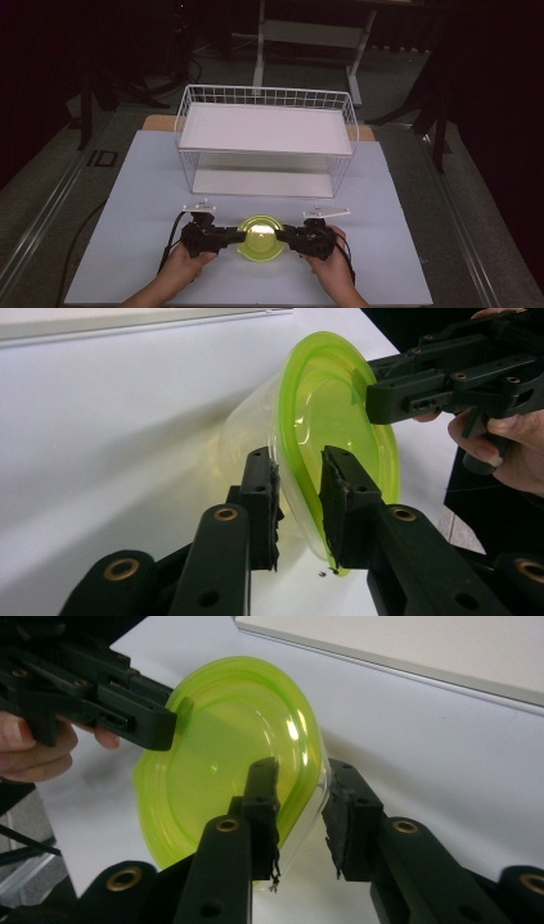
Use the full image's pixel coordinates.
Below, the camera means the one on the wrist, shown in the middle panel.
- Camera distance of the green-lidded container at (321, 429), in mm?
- Around 156 mm.
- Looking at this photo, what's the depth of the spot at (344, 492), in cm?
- 7.9 cm.
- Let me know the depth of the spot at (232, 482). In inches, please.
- 6.5 in.
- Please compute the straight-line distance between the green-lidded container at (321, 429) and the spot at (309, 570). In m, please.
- Approximately 0.084 m.
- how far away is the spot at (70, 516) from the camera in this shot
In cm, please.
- Roughly 11.7 cm.
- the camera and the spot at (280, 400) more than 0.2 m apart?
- No.
